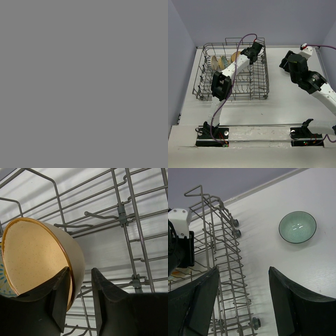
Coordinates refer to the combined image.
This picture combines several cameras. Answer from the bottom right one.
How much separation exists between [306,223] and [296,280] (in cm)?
18.9

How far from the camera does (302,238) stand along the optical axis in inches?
17.89

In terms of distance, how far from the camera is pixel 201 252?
1.897ft

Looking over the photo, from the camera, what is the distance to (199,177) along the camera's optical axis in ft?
1.732

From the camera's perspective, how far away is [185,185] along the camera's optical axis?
0.546 metres

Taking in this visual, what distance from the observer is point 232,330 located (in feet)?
1.442

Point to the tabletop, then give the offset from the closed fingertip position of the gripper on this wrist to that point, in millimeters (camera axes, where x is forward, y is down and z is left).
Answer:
(331, 266), offset (267, 22, -248)

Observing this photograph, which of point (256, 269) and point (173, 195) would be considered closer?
point (256, 269)

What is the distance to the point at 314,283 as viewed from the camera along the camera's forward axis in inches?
16.40

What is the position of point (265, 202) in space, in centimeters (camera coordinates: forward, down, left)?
(57.1, -20.4, -5.5)

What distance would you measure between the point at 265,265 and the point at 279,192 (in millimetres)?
310

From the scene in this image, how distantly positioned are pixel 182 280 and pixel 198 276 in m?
0.066

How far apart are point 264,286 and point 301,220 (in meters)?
0.251

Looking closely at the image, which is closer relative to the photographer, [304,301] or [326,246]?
[304,301]

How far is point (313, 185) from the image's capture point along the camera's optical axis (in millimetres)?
524

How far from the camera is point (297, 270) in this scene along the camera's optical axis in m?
0.444

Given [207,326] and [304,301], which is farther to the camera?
[207,326]

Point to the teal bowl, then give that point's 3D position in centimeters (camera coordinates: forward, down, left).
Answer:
[297, 227], at (48.0, -8.6, -15.7)

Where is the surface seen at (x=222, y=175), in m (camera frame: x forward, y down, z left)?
(0.543, -0.301, 0.117)
